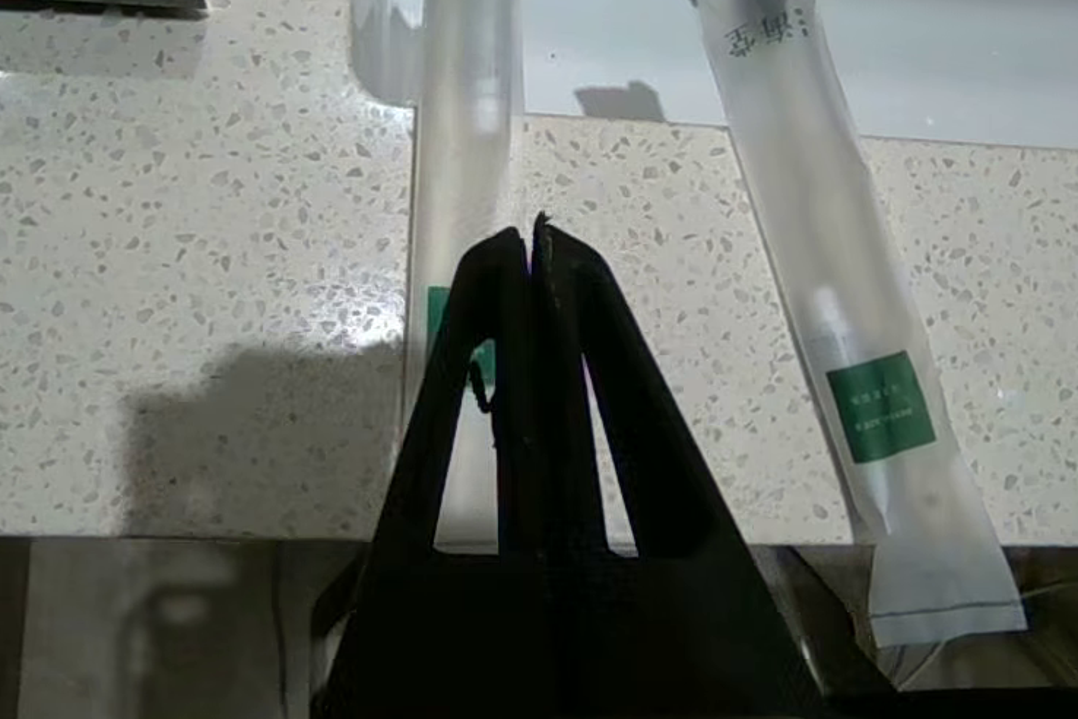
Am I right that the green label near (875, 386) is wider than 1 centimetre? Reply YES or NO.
YES
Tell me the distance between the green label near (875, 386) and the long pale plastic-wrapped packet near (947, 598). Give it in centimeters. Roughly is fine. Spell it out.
seven centimetres
